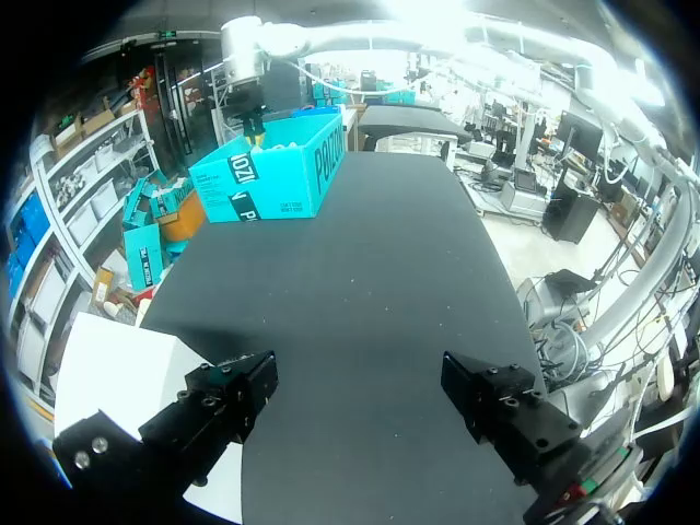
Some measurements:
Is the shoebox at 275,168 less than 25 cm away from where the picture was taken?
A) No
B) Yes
A) No
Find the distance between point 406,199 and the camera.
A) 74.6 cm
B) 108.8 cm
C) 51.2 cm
C) 51.2 cm
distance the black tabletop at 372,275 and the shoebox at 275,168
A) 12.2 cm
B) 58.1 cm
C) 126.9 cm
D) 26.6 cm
D) 26.6 cm
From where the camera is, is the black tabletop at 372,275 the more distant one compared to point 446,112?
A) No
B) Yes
A) No
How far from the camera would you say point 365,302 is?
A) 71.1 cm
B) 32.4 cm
B) 32.4 cm
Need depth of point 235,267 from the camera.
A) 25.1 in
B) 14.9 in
B) 14.9 in
